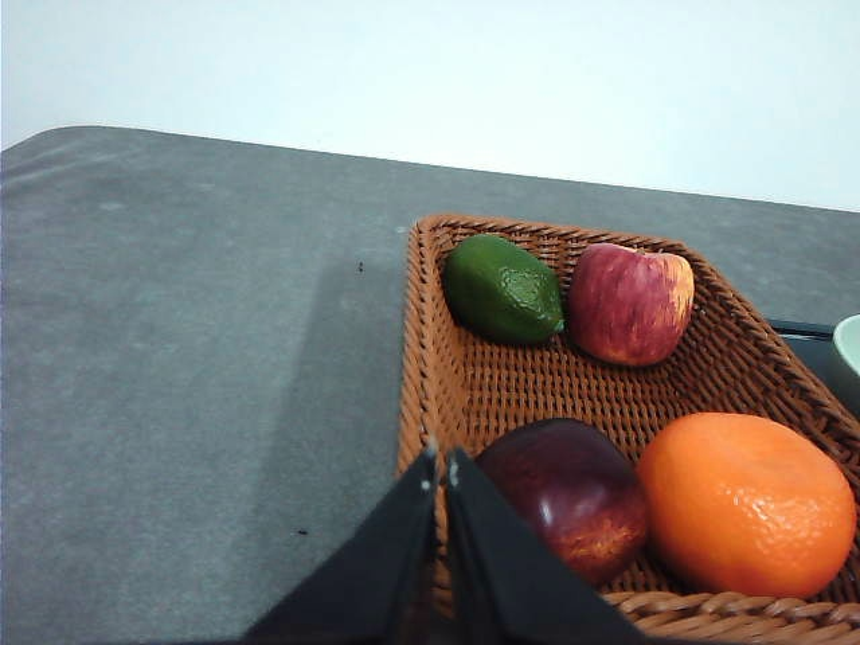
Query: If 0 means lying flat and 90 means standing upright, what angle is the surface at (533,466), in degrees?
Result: 15
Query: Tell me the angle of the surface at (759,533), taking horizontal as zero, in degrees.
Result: 51
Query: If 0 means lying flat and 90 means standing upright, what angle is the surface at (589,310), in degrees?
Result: 87
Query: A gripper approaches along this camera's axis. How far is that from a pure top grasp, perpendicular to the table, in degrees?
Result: 59
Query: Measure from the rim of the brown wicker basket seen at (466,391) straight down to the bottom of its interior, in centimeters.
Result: 5.6
